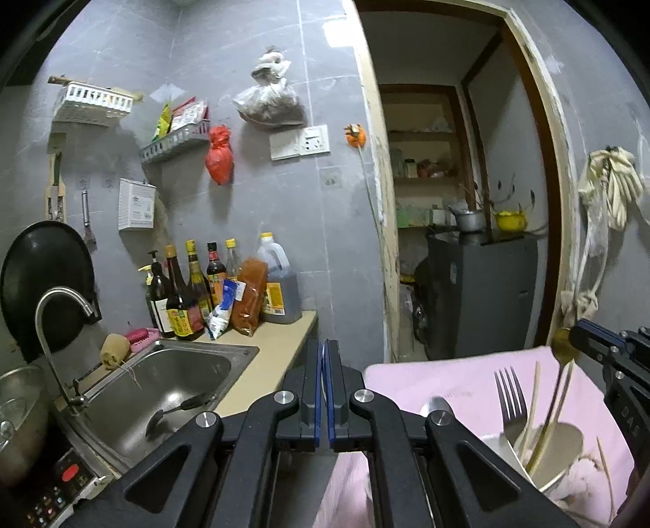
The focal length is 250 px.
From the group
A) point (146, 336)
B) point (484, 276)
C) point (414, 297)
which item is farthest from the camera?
point (414, 297)

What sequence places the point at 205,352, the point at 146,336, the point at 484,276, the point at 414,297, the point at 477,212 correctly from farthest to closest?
1. the point at 414,297
2. the point at 477,212
3. the point at 484,276
4. the point at 146,336
5. the point at 205,352

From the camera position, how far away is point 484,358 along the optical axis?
399 millimetres

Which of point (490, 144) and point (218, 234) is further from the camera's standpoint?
point (490, 144)

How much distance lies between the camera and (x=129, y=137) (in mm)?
542

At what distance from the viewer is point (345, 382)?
91mm

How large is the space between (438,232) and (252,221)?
148.1 centimetres

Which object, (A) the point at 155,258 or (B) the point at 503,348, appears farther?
(B) the point at 503,348

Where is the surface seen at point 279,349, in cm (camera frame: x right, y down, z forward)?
(-9.5, 15.1, 55.5)

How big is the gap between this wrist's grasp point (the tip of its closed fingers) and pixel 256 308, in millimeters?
551

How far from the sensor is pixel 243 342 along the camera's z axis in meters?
0.601

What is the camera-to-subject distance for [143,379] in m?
0.510

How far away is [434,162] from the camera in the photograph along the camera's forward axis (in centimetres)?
170.0

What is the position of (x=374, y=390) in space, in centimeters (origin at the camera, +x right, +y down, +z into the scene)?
(9.1, 18.1, 39.0)

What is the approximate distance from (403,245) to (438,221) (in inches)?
13.39

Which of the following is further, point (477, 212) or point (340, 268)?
point (477, 212)

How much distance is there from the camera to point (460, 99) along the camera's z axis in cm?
136.1

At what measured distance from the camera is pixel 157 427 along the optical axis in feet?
1.407

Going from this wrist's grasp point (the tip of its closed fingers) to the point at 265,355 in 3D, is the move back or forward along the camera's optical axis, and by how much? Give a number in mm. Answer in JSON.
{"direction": "forward", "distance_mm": 405}

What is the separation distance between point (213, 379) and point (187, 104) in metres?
0.862

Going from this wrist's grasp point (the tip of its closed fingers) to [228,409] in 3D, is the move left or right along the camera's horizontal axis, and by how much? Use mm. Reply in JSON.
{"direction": "left", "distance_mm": 156}

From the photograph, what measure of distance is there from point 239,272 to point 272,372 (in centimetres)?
33.2

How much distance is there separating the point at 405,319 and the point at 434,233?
0.672 m

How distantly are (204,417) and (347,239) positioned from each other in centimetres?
65.9

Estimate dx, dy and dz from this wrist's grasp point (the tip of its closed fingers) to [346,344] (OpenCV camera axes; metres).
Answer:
(0.081, 0.161, 0.650)

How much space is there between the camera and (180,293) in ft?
1.980

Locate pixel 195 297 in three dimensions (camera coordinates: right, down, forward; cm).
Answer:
(-35.5, 4.1, 64.5)
